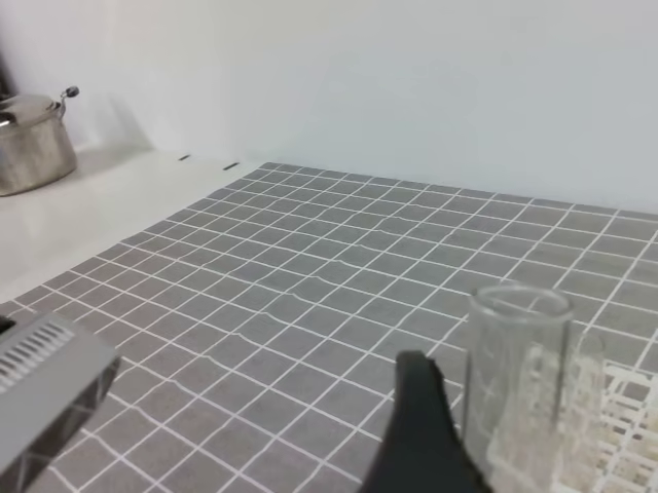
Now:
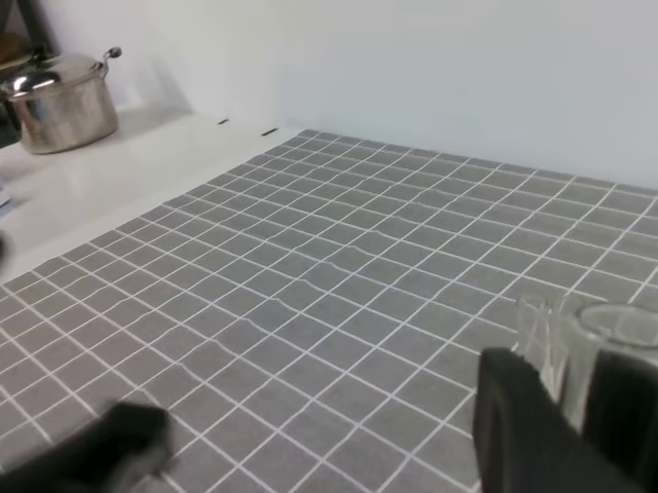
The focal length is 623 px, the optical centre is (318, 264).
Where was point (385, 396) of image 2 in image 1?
[351, 431]
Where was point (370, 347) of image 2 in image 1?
[336, 380]
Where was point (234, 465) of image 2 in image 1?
out of view
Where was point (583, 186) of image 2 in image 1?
[542, 208]
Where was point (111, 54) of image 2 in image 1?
[68, 94]
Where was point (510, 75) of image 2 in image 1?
[464, 102]
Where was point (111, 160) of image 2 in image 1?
[69, 200]
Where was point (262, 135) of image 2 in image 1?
[224, 169]
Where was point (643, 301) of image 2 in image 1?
[606, 320]
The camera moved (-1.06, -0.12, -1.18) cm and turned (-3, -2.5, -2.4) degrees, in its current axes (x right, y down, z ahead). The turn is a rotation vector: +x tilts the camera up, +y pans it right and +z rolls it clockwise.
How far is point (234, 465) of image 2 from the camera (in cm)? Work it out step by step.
Same point in image 1: out of view, so can't triangulate
Depth by eye ~ 43.5 cm
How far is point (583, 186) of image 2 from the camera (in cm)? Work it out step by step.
Same point in image 1: (542, 208)
Lens distortion: small
Corrected for the turn = (542, 208) rotated by (3, 2.5, 2.4) degrees = (578, 184)
Shift in x = 578 - 583 = -5 px, too small to triangulate
Depth by eye ~ 71.3 cm
